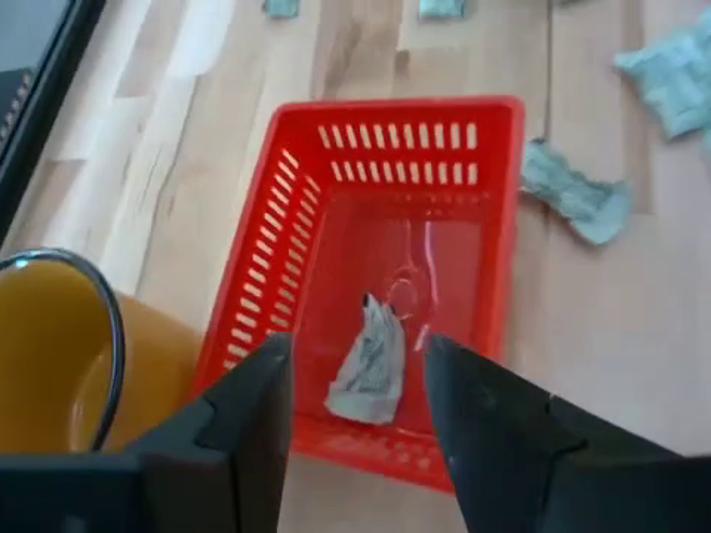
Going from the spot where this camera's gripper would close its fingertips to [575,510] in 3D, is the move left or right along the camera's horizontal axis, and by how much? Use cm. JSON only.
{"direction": "right", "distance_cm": 2.4}

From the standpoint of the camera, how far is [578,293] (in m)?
0.22

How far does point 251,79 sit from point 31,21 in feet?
7.83

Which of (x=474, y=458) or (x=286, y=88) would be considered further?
(x=286, y=88)

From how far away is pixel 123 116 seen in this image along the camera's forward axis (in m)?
0.34

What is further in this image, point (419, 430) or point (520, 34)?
point (520, 34)

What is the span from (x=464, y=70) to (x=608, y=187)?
10.6 centimetres

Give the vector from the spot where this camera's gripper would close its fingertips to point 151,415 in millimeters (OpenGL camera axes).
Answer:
(-77, -35, -61)

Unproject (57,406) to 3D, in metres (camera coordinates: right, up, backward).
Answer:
(-0.153, -0.072, -0.231)

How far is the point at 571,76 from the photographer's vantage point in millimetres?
261

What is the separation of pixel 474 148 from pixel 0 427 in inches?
9.68

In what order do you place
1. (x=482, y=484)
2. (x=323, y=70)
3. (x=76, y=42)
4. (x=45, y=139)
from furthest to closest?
(x=76, y=42) → (x=45, y=139) → (x=323, y=70) → (x=482, y=484)

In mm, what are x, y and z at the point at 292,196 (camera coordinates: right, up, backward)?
(-32, 35, -239)

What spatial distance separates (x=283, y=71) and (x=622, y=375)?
26.0 cm

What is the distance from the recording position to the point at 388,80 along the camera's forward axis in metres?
0.29

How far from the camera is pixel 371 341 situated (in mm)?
221

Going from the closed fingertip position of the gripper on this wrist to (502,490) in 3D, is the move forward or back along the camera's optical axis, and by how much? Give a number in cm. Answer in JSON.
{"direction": "back", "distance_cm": 3.7}

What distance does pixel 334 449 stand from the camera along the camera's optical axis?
0.17m

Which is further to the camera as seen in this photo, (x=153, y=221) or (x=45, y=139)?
(x=45, y=139)

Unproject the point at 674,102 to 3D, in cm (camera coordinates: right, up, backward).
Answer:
(14.6, 7.5, -23.2)

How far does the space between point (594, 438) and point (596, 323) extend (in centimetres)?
16.5

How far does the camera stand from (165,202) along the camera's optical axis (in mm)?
301

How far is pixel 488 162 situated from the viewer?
8.82 inches

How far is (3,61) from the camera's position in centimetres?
195.9

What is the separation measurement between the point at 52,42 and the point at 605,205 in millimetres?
418

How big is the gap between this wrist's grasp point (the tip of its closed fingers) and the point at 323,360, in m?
0.13

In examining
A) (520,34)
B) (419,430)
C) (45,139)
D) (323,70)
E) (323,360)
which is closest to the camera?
(419,430)
